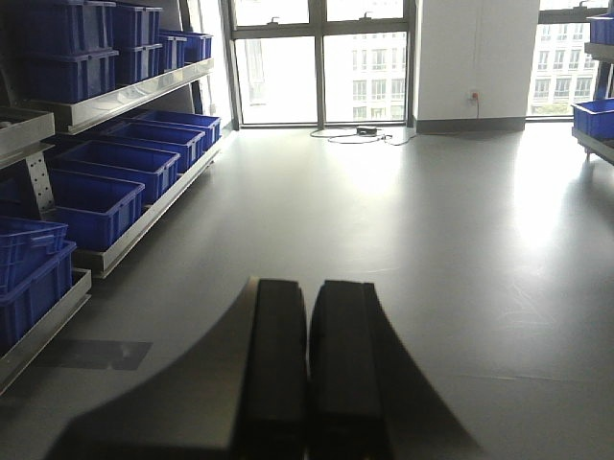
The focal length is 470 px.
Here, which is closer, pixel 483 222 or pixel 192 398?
pixel 192 398

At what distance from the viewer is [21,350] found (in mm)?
1308

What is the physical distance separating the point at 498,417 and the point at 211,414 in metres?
1.424

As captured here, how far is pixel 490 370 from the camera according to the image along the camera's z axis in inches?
56.76

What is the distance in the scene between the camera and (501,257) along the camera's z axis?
81.03 inches

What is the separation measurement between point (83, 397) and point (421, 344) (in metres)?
1.072

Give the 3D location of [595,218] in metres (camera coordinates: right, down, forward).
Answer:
(1.497, 0.046, 2.390)

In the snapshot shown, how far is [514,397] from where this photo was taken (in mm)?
1334

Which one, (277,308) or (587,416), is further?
(587,416)

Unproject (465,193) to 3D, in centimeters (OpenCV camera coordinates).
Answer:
(98.8, -9.7, 277.0)

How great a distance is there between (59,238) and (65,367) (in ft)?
1.495

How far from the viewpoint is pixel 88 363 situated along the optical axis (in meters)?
1.593

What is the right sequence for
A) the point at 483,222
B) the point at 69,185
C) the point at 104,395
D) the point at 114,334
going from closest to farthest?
1. the point at 104,395
2. the point at 114,334
3. the point at 69,185
4. the point at 483,222

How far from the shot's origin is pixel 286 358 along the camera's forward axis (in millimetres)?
91

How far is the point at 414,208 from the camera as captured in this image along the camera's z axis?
8.640 feet

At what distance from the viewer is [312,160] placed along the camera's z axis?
3.558m

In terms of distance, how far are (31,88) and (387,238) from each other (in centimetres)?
158.0

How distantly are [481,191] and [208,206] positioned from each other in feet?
5.281

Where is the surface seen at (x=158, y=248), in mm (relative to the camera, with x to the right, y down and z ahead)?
(-660, 188, 2282)

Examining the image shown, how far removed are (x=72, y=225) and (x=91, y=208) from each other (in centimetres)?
27.6

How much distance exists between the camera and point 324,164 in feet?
11.377

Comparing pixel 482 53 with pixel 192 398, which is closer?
pixel 192 398

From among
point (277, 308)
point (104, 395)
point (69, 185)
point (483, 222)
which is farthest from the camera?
point (483, 222)
